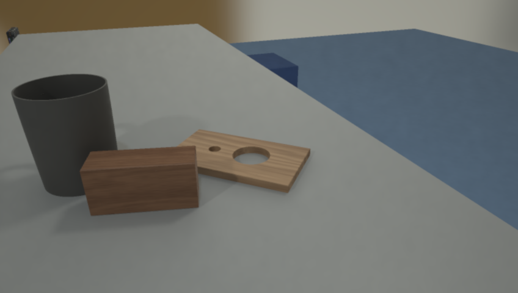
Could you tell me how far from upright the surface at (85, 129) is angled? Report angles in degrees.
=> 2
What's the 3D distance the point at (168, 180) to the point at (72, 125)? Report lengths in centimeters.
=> 9.3
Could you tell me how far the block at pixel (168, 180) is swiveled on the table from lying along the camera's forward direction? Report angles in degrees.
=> 82
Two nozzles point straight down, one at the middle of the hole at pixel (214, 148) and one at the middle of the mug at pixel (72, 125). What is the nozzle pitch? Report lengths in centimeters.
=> 13.4
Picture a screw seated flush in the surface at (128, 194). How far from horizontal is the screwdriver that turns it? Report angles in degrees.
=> 0
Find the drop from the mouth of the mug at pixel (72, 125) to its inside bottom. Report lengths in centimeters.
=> 9.0
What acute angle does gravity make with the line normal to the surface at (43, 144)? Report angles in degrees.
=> 88
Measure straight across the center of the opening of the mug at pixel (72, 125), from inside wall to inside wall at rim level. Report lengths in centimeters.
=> 7.3
